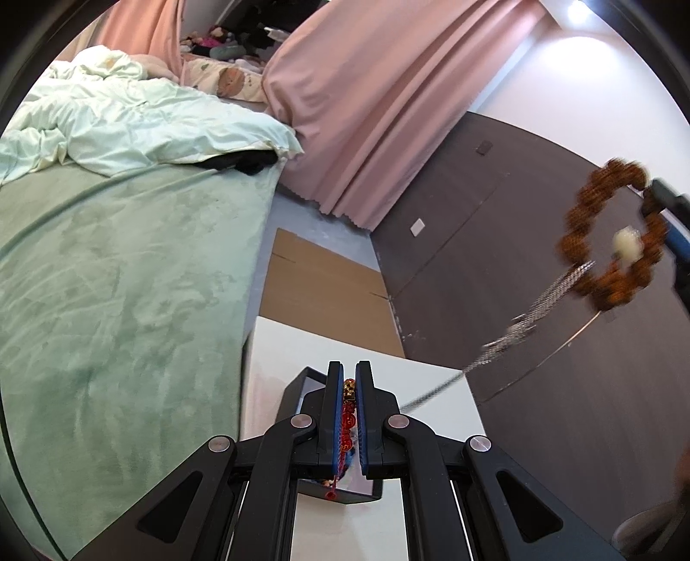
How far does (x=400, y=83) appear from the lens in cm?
110.0

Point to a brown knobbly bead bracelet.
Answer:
(577, 241)

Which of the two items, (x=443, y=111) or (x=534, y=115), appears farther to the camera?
(x=443, y=111)

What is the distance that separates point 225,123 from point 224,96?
100.3cm

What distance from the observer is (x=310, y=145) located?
4.441 feet

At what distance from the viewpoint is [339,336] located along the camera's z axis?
1.062 meters

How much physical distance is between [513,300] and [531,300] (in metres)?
0.075

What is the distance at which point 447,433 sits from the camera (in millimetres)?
381

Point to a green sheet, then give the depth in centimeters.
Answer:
(120, 302), 22.3 centimeters

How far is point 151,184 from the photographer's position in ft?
1.203

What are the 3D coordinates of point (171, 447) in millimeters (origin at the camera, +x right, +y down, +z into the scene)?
(-159, 134, 174)

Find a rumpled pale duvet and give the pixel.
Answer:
(142,124)

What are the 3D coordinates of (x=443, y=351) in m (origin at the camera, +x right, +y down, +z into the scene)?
(0.393, 0.210, 1.020)

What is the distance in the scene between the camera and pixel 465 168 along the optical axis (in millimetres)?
1212

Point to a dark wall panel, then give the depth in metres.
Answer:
[496,224], 0.961 metres

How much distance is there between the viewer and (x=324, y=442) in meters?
0.073

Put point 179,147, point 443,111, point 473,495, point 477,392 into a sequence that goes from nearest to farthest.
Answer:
point 473,495 < point 179,147 < point 477,392 < point 443,111

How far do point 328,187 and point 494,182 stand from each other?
984 millimetres

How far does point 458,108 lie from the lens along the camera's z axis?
1.208 metres

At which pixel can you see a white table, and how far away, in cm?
[275,345], 32.4 cm

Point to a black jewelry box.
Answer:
(302, 388)

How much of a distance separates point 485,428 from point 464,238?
2.653ft

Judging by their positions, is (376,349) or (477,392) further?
(376,349)
